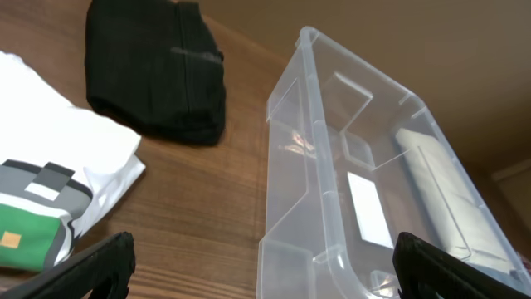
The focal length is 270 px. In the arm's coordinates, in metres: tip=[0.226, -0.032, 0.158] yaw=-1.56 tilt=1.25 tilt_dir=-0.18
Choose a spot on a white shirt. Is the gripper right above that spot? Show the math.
White shirt: at (50, 178)
Going straight down, the gripper lands: below the image
Offset right in the image: about -0.102 m
Offset up in the image: about 0.071 m
Image right, in the arm's axes = (cos(yaw), sin(yaw)) = (cos(-1.56), sin(-1.56)) = (0.011, -1.000)
Image up, in the arm's axes = (-sin(yaw), cos(yaw)) = (1.000, 0.011)
Move = offset right * image right + offset up * image up = -0.102 * (0.011, -1.000) + 0.071 * (1.000, 0.011) = (0.070, 0.103) m
Target = tip + move = (0.226, -0.032) + (0.070, 0.103) = (0.296, 0.071) m
Distance to move = sqrt(0.070^2 + 0.103^2) = 0.125 m
Lined up (within 0.02 m)? 0.125 >= 0.02, so no
